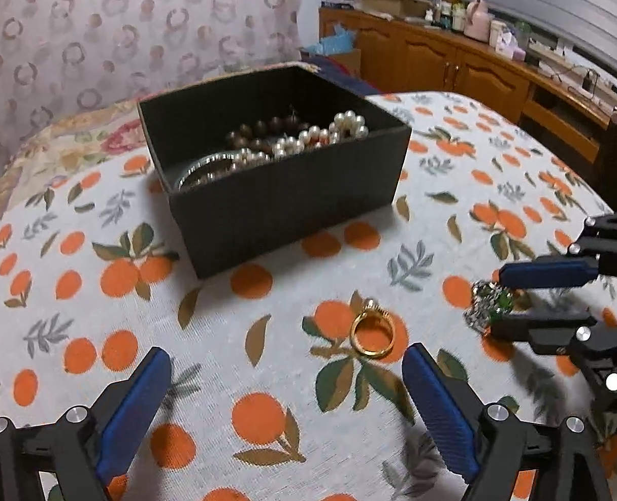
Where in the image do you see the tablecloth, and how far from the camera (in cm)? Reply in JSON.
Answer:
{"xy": [236, 426], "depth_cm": 10.7}

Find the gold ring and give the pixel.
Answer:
(372, 334)

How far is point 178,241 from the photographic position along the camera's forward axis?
0.554 feet

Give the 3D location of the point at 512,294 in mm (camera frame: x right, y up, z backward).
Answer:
(120, -24, -154)

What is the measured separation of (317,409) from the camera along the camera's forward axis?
113mm

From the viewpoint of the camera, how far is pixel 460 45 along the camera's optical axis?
3.556 ft

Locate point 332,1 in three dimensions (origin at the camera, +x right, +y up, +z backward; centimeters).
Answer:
(19.7, 171.7, -164.5)

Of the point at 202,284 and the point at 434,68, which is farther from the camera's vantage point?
the point at 434,68

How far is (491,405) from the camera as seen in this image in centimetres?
7.0

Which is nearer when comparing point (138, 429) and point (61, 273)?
point (138, 429)

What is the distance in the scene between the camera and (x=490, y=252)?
175 mm

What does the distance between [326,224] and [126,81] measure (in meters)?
1.984

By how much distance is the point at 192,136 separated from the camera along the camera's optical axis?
21.2 cm

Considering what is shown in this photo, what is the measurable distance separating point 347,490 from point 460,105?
41.8 centimetres

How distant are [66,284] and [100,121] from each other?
3.784ft

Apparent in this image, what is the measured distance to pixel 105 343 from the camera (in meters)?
0.124

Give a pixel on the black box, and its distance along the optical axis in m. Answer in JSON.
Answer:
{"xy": [288, 202], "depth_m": 0.145}

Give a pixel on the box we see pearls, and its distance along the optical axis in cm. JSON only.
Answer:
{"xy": [313, 136], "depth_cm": 19.7}

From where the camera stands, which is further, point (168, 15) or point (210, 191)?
point (168, 15)

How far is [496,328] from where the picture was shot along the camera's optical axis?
13.0 cm

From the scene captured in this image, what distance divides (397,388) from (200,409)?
0.273 ft
